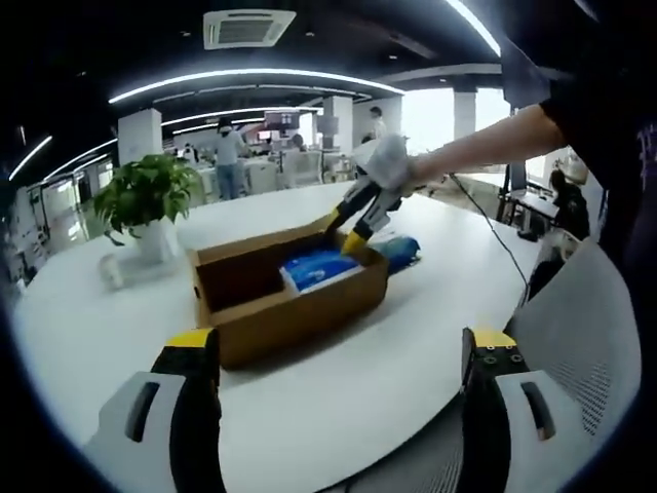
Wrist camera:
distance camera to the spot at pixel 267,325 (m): 0.25
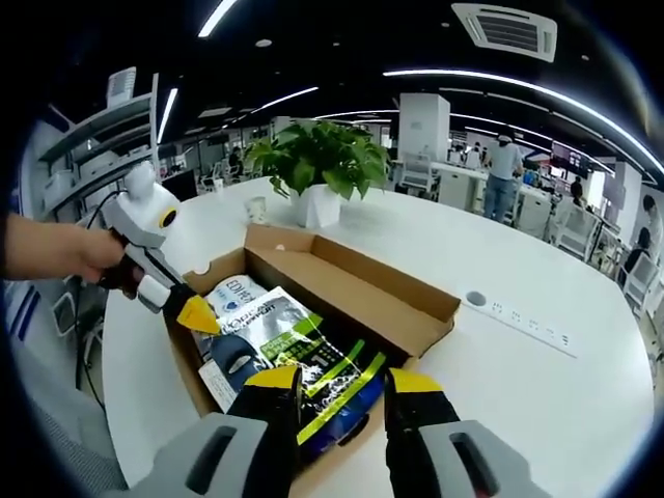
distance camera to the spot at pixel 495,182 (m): 1.91
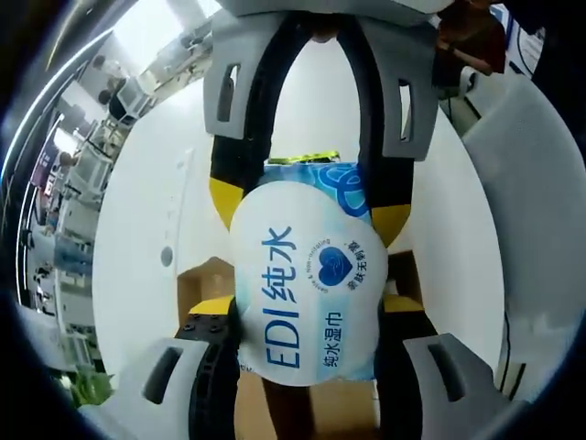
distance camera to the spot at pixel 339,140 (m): 0.31
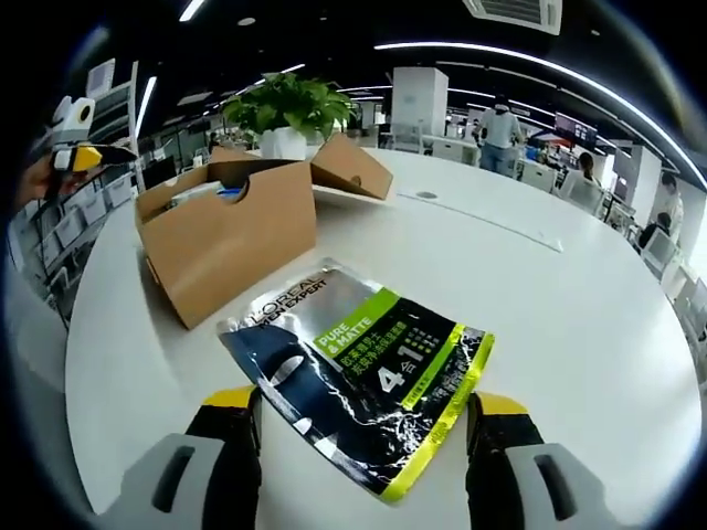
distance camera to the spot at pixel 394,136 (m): 2.85
